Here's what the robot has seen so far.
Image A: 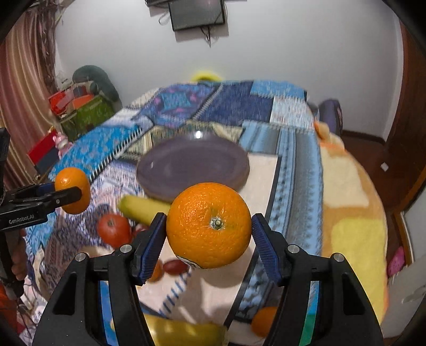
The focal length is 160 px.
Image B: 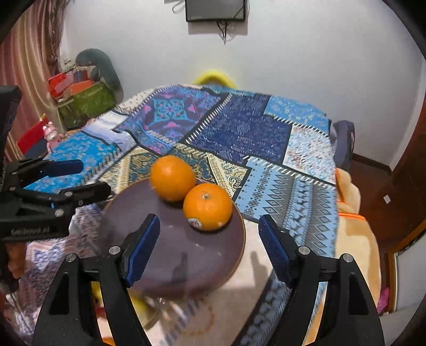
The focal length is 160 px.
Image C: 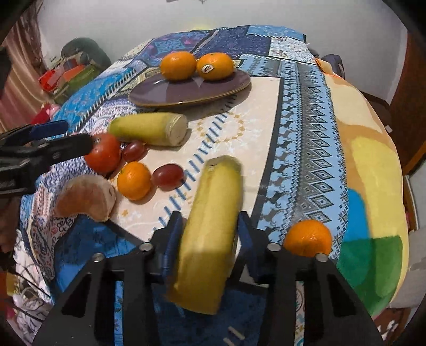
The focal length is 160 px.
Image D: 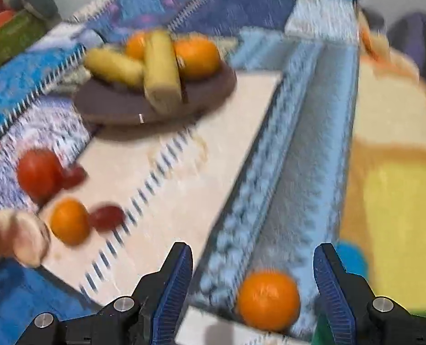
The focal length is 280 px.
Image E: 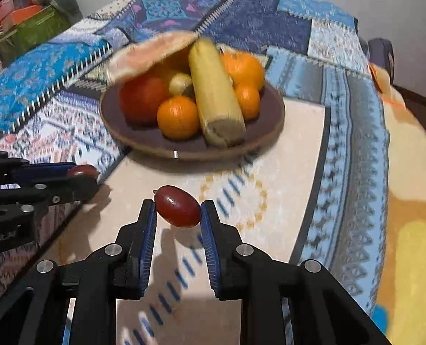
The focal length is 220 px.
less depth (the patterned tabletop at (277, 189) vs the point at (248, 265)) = point at (248, 265)
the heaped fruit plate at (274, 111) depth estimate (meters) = 0.22
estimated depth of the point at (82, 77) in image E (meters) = 0.28
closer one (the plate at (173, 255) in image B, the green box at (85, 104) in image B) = plate
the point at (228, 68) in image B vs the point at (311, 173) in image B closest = point at (311, 173) in image B
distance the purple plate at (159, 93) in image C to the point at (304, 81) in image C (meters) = 0.25
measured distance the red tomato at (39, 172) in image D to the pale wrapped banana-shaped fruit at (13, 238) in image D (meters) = 0.06
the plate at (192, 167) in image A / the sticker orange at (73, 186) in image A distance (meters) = 0.20
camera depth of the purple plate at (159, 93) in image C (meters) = 0.24
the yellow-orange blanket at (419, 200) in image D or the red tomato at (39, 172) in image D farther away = red tomato
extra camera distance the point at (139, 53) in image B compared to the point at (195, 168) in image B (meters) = 0.69
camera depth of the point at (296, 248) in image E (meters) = 0.15
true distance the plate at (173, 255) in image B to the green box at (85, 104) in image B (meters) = 1.48
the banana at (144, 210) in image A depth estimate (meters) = 0.20
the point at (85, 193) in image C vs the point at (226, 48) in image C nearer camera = point at (85, 193) in image C
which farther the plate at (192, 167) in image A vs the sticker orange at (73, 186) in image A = plate
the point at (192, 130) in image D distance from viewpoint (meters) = 0.27
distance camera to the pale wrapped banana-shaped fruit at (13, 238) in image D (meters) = 0.20
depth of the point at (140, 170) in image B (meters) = 0.29
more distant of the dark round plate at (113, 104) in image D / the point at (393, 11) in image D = point at (393, 11) in image D
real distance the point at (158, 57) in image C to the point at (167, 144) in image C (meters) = 0.39
